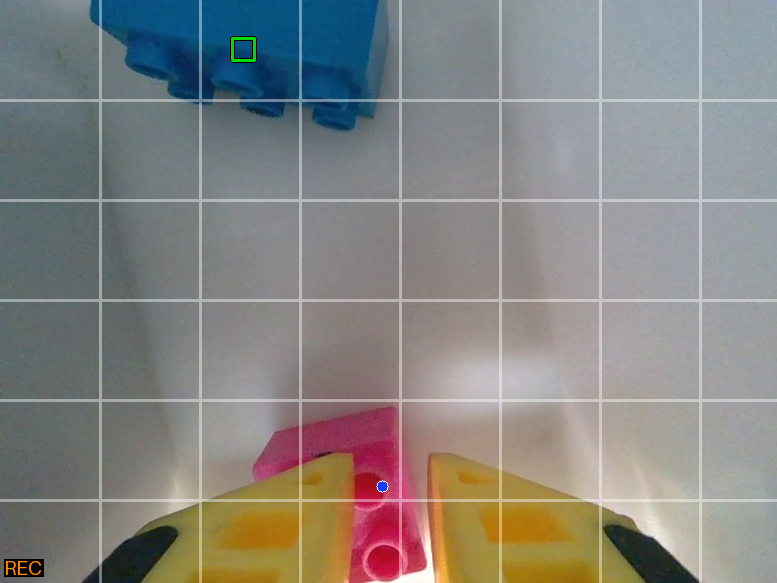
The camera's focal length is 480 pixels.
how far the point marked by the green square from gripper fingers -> 81 mm
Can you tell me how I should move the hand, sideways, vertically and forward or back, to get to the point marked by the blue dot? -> left by 2 mm, down by 1 mm, back by 2 mm
